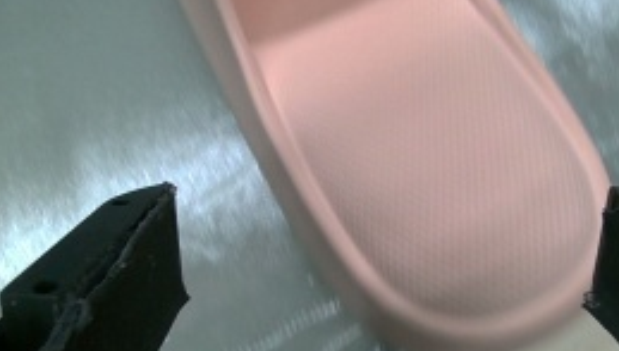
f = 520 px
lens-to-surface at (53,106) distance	21.3 cm
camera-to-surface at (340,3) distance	23.3 cm
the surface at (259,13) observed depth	22.7 cm
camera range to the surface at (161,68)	21.4 cm
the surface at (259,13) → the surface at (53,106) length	9.2 cm
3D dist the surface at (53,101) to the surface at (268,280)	11.2 cm
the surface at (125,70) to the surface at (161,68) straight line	1.5 cm
